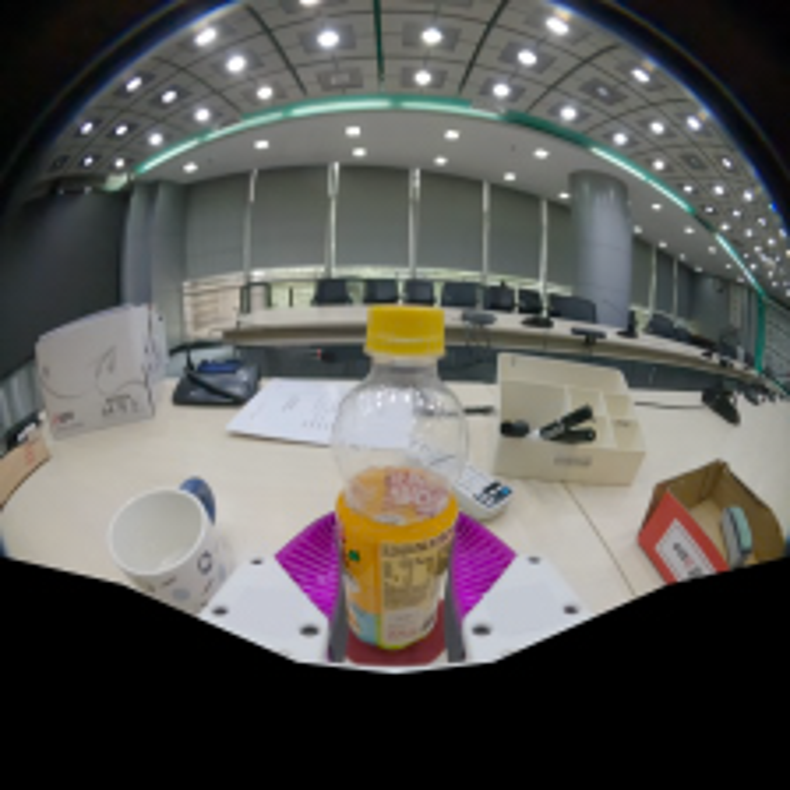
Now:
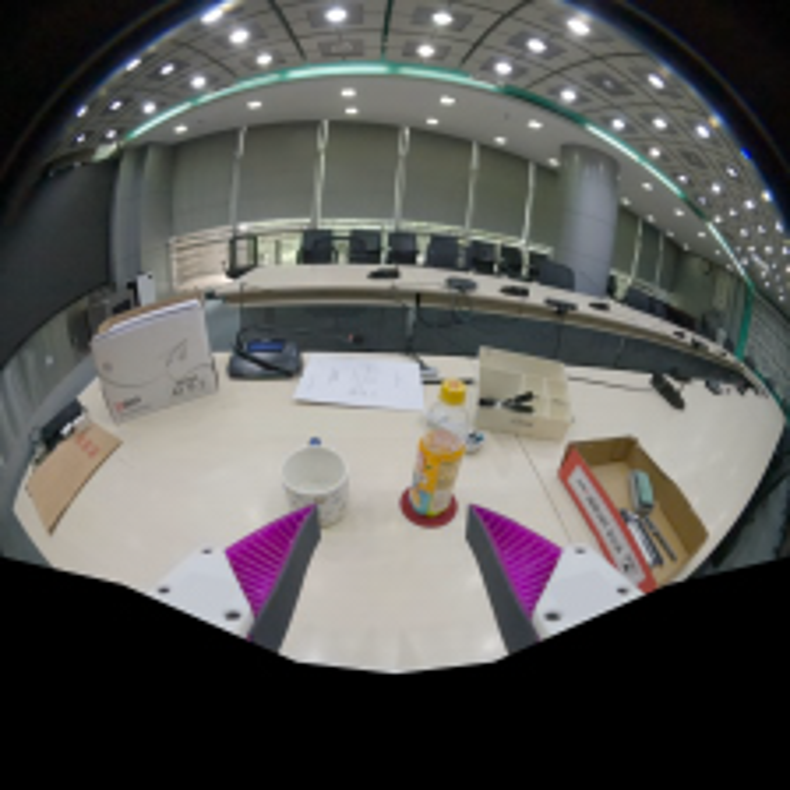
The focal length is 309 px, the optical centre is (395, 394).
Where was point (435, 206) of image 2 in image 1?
[450, 251]
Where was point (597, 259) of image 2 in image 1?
[616, 290]
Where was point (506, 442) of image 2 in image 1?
[549, 496]
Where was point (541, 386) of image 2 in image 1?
[597, 401]
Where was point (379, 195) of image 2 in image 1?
[393, 242]
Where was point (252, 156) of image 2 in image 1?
[263, 201]
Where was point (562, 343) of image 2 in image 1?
hidden
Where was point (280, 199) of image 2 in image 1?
[293, 246]
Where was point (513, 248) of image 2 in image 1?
[531, 291]
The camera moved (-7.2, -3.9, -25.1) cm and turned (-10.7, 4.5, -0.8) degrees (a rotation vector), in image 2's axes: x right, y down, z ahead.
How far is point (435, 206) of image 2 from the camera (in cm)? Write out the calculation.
Match in image 1: (450, 251)
Lens distortion: too large to triangulate
Estimated depth ≈ 468.9 cm
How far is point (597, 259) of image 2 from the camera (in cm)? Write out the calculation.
Match in image 1: (616, 290)
Lens distortion: too large to triangulate
Estimated depth ≈ 335.9 cm
